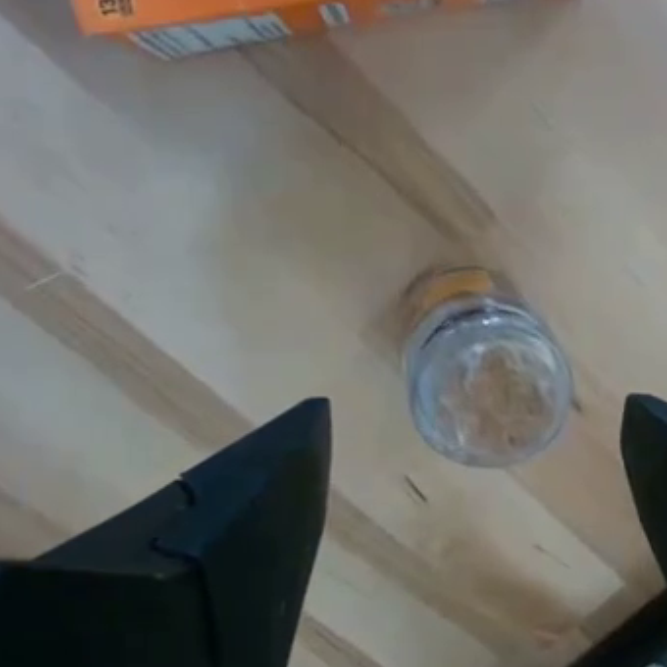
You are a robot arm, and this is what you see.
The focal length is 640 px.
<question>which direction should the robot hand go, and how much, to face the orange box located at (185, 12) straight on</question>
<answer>You'd go 0.061 m left and 0.069 m up.</answer>
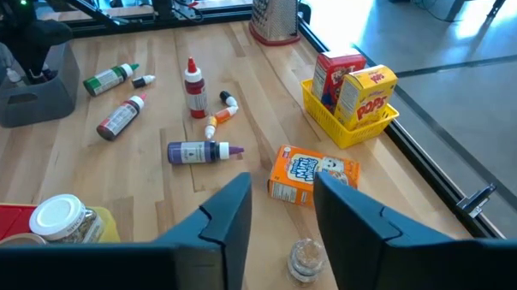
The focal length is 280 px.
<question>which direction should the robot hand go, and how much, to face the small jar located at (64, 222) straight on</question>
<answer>You'd go 0.203 m left and 0.115 m down.</answer>
